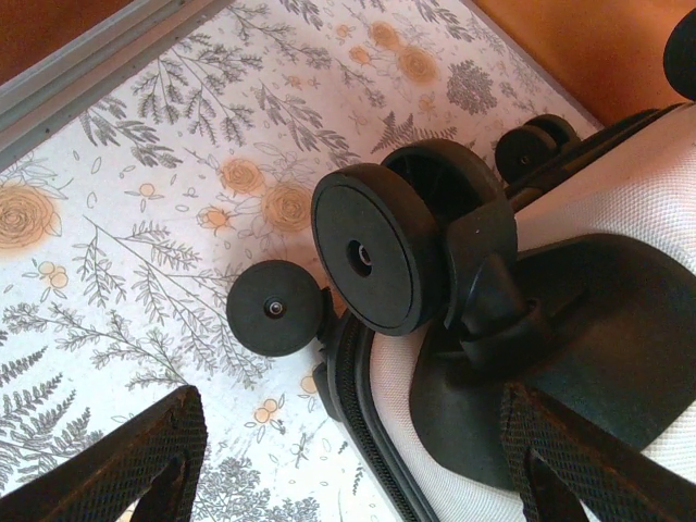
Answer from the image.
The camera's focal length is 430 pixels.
**Question:** Estimate depth: the large wheel @ column 375, row 256.
(a) 23.9 centimetres (b) 69.9 centimetres (c) 14.0 centimetres (d) 40.9 centimetres
**Answer:** (c)

**Question:** For this photo, is pixel column 443, row 91 or pixel column 240, row 78 closer to the camera?
(a) pixel column 240, row 78 (b) pixel column 443, row 91
**Answer:** (a)

**Question:** Could you work out the distance between pixel column 240, row 78 and pixel column 208, row 468?
(a) 27.9 centimetres (b) 15.9 centimetres
**Answer:** (a)

**Question:** Order pixel column 79, row 47 and pixel column 495, row 157 by distance to the camera: which is closest?
(a) pixel column 79, row 47 (b) pixel column 495, row 157
**Answer:** (a)

**Question:** Say the depth of pixel column 493, row 251.
(a) 12.9 centimetres (b) 8.8 centimetres
**Answer:** (a)

